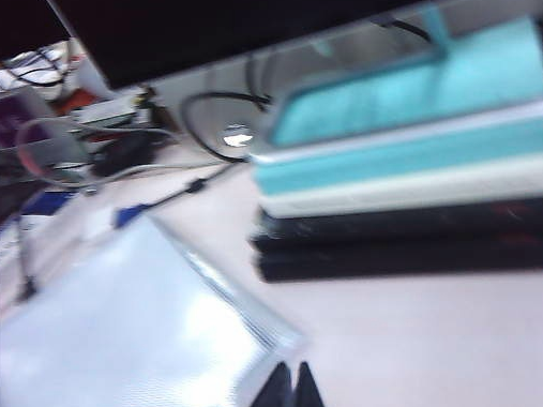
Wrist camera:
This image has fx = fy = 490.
[request] What is the lateral distance, with direction, from the gripper tips to the file bag at 123,353? A rough figure will do. Don't use digits.
[reply] Left: one hundred ninety-six millimetres
[request] find the forward offset of the file bag at 123,353 from the fingertips along the gripper's axis
A rough figure will do. Don't use digits.
[reply] Two hundred thirty-three millimetres
